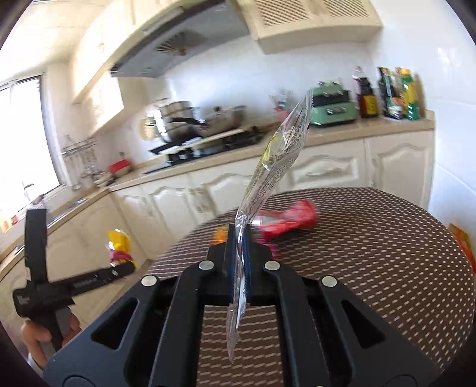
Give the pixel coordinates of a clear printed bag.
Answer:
(268, 175)

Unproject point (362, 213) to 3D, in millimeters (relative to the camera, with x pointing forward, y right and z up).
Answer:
(286, 234, -57)

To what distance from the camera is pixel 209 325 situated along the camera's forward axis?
7.00 inches

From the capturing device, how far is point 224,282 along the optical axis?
7.2 cm

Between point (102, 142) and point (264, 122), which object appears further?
point (102, 142)

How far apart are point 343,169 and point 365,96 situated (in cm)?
46.6

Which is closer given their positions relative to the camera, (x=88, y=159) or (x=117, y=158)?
(x=88, y=159)

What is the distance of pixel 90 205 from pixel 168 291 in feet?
4.525

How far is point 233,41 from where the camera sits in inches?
40.46

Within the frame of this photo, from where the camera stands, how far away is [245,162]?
2.529ft

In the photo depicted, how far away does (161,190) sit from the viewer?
984 millimetres

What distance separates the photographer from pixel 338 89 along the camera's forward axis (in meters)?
0.646

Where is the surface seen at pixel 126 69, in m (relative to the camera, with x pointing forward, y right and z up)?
(0.883, -0.760, 0.761)

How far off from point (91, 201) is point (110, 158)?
0.876 m

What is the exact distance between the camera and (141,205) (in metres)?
1.104

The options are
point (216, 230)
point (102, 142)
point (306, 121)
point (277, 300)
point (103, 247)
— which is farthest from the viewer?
point (102, 142)

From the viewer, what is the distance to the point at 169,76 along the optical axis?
1.257m

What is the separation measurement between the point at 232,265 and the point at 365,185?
787 millimetres
